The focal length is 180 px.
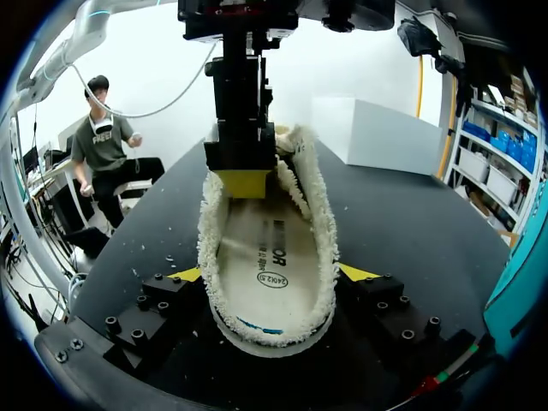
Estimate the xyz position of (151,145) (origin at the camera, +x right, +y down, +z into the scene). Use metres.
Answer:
(-1.182, -0.556, 1.369)

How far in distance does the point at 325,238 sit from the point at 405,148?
39.0 centimetres

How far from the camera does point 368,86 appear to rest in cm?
124.8

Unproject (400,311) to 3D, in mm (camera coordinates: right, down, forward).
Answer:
(53, 46, 53)

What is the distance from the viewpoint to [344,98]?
0.329 meters

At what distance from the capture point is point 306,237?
12.7 cm

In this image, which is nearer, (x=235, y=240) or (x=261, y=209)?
(x=235, y=240)

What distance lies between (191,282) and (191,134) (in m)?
1.614

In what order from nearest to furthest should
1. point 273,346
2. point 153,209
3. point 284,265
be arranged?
1. point 273,346
2. point 284,265
3. point 153,209

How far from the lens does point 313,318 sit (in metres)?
0.067

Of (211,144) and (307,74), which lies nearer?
(211,144)

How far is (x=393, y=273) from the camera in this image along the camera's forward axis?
0.415ft

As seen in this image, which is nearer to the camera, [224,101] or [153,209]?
[224,101]

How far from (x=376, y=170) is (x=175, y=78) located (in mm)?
1638

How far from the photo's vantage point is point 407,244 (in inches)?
6.16

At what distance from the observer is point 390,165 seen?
1.166 ft

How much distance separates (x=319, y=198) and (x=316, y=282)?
1.95 inches

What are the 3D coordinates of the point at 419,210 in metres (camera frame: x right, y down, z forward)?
(0.225, 0.011, 0.216)

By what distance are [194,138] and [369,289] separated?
1.652 metres

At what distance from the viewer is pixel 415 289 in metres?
0.108

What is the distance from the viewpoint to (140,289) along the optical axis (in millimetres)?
102

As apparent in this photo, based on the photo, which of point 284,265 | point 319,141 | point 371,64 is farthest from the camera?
point 371,64
